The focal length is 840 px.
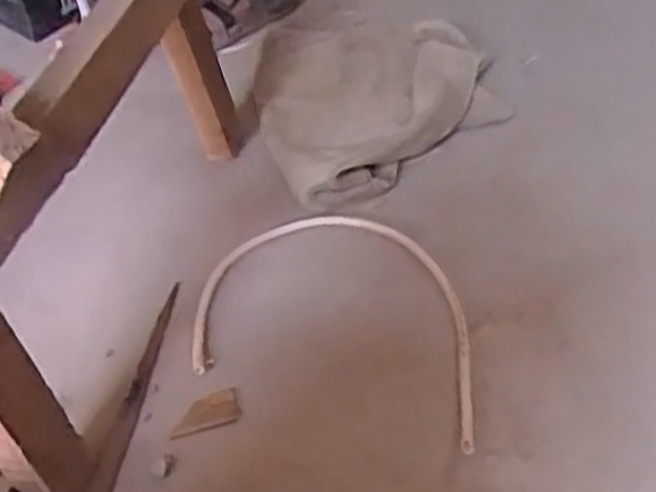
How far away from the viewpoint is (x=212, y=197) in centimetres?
113.0

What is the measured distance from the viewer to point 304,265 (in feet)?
3.136

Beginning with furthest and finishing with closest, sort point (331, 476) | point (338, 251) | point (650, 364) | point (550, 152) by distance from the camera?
point (550, 152), point (338, 251), point (650, 364), point (331, 476)

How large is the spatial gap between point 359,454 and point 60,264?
0.451 meters

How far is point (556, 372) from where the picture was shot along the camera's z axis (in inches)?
34.33

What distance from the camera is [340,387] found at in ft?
2.743

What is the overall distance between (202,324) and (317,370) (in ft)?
0.475

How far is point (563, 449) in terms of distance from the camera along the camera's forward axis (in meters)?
0.812

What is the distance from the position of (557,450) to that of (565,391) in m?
0.068

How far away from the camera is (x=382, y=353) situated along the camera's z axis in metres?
0.862

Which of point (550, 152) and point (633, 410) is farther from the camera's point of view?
point (550, 152)

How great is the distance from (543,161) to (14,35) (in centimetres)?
76.6

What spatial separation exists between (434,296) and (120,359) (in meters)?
0.344

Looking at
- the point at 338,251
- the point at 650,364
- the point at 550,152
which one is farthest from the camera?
the point at 550,152

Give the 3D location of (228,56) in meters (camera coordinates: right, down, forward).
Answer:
(-0.156, -0.296, 1.313)

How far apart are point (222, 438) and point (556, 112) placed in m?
0.636

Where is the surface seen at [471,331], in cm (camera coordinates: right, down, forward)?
(15.3, 9.1, 90.7)

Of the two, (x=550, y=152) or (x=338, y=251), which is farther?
(x=550, y=152)

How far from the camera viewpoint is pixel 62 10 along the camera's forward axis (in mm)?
1227

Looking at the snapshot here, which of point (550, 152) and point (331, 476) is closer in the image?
point (331, 476)

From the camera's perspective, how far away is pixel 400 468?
2.574 ft

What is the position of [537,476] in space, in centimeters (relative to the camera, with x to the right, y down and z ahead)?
(19.4, 21.3, 79.1)

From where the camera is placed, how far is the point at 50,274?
3.241 feet
